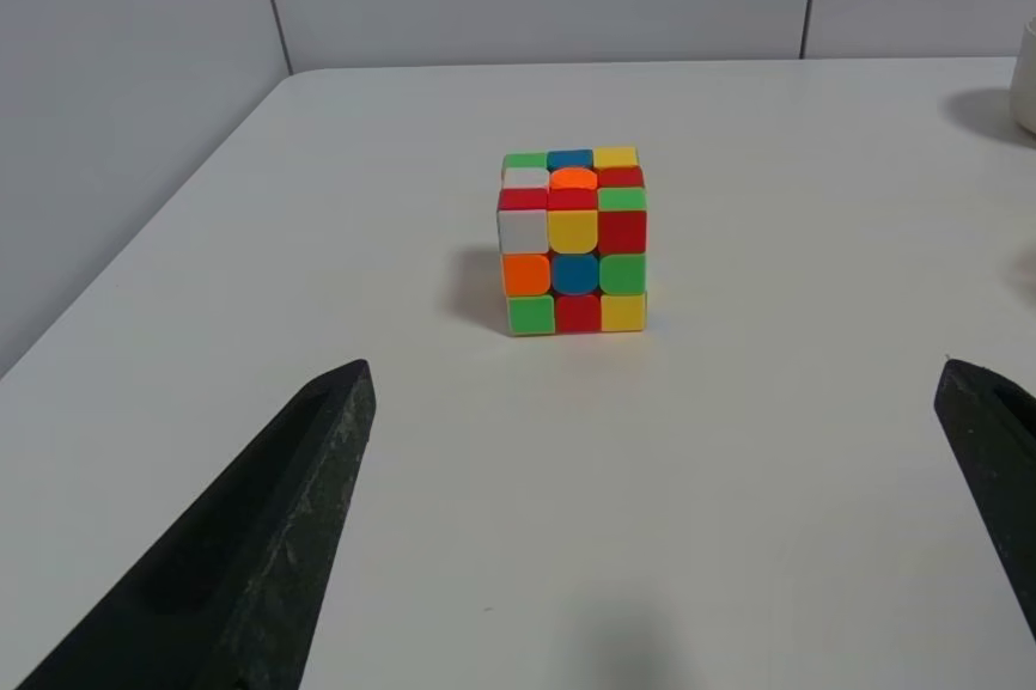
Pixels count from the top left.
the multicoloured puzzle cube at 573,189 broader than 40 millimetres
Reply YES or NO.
YES
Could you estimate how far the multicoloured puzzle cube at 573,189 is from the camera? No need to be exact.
The depth is 29 centimetres.
